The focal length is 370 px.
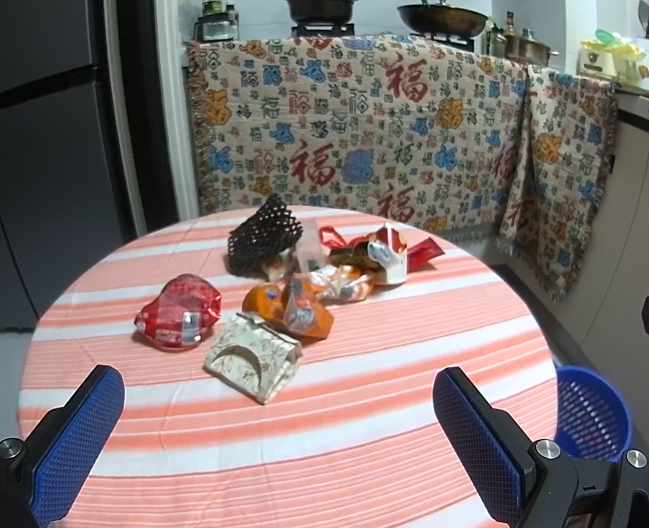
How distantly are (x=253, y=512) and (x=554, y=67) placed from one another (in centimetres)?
142.8

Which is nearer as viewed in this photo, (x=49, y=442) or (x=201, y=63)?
(x=49, y=442)

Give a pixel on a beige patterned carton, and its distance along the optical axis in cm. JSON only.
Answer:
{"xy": [253, 357], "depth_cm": 35.4}

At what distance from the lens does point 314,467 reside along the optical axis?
28.0 cm

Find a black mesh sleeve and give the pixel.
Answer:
(262, 235)

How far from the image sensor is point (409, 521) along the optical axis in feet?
0.78

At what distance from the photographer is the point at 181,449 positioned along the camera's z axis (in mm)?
280

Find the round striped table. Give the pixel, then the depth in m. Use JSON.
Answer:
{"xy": [280, 467], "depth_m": 0.278}

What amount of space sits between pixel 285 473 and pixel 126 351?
233 mm

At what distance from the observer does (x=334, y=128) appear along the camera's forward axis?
0.90 meters

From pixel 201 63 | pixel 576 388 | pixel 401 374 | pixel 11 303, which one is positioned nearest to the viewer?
pixel 401 374

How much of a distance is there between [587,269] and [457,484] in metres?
0.92

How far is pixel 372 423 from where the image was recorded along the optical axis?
322 mm

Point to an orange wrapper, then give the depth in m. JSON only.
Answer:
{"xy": [288, 310], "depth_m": 0.362}

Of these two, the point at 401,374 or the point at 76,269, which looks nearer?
the point at 401,374

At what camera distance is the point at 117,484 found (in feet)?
0.78

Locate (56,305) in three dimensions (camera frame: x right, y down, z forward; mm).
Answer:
(-380, 60, 427)

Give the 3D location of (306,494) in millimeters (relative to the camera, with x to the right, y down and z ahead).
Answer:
(-9, 185, 257)

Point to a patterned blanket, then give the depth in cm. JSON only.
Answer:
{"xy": [369, 126], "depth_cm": 91.9}

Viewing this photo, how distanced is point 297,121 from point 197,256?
49.1 centimetres

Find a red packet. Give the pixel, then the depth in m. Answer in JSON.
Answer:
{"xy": [178, 313], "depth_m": 0.393}

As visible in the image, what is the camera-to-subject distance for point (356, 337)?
0.42 metres

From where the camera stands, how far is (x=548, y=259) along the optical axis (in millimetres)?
1000
